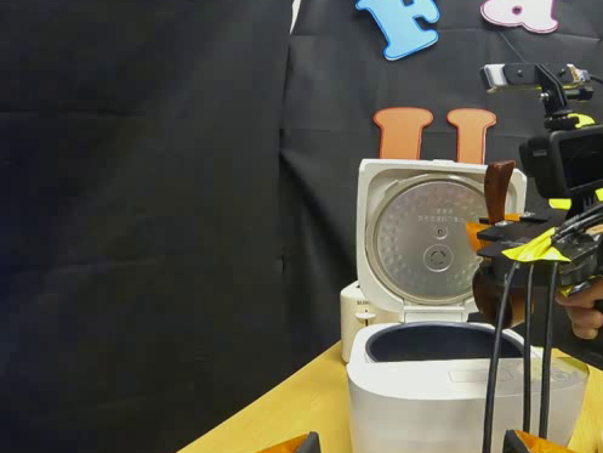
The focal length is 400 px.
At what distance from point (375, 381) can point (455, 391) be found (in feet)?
0.21

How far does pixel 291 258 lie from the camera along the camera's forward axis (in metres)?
1.04

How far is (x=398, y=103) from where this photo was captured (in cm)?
94.6

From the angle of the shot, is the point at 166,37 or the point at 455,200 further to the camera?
the point at 166,37

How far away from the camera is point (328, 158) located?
99.8 centimetres

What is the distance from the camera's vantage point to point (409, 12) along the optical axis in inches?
36.60

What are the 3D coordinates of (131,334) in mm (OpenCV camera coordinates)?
(-403, 251, 793)

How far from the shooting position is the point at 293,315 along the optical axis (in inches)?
41.22

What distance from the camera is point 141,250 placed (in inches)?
32.12

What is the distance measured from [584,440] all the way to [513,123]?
31.57 inches

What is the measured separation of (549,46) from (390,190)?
0.75m

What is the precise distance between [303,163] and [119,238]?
20.13 inches

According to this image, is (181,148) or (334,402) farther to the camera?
(181,148)

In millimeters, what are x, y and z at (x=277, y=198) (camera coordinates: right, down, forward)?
(-67, -84, 1031)

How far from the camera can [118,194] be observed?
2.574 ft

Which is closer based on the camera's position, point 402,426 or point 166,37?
point 402,426

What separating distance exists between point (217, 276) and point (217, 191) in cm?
22.7

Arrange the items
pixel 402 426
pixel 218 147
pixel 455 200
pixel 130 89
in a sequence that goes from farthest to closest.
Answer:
pixel 218 147 > pixel 130 89 > pixel 455 200 > pixel 402 426

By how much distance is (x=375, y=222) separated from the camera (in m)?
0.50

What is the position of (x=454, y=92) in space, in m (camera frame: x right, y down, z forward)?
(0.359, -0.399, 0.881)

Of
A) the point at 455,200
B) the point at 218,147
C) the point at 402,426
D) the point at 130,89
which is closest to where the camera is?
the point at 402,426

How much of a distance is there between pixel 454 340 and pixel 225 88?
83.6cm

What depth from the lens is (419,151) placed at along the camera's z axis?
916 millimetres
